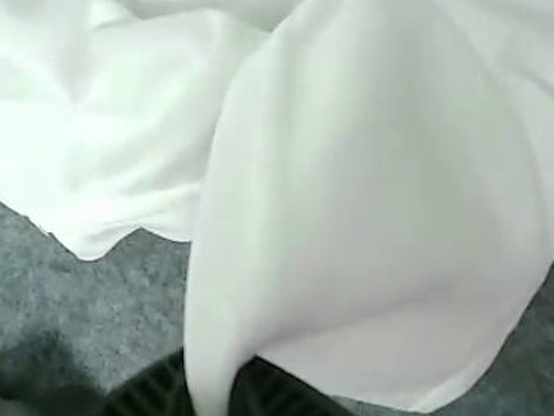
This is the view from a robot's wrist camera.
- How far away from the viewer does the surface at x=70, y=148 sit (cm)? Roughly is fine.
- 21 centimetres.
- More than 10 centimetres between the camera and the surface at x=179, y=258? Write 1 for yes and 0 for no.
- 1
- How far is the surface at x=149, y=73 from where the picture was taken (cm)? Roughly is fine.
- 20 centimetres.
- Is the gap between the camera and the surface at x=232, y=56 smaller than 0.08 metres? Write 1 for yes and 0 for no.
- 0
